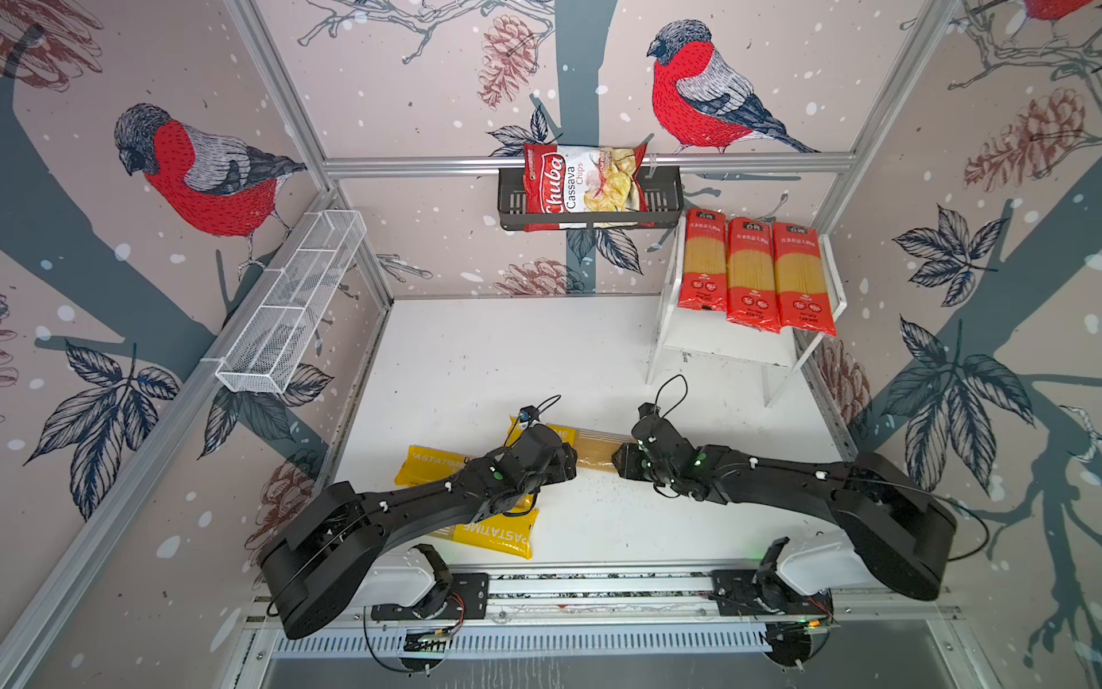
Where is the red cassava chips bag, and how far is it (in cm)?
(556, 178), 88.5 cm
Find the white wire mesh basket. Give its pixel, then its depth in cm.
(259, 359), 70.7 cm
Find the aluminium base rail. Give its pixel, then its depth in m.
(634, 596), 0.756 m
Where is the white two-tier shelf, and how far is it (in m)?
(780, 353), 0.901 m
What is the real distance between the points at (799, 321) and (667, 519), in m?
0.46
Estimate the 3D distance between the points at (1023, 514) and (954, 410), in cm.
17.0
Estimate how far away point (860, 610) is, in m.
0.73
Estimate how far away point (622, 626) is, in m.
0.72
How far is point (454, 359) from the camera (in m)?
1.10
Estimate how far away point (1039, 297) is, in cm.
57.9
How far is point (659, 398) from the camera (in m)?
0.66
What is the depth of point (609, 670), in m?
0.69
